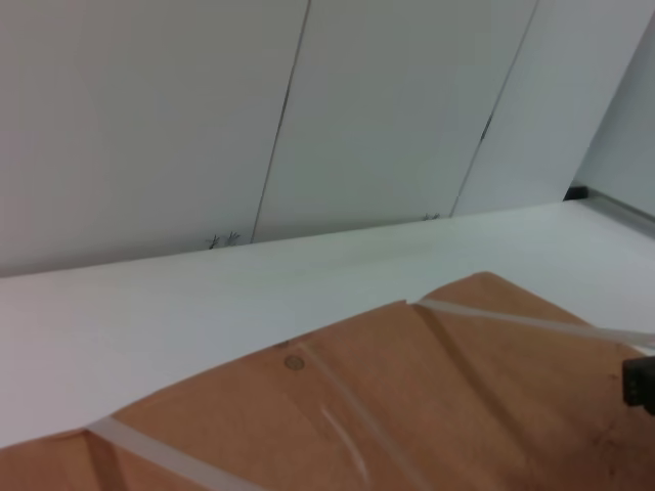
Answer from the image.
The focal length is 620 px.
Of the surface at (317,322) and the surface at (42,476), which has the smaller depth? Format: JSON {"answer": "surface at (42,476)"}
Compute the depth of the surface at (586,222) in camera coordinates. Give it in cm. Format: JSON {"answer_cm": 120.9}
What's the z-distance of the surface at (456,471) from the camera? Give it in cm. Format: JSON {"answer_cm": 49.9}
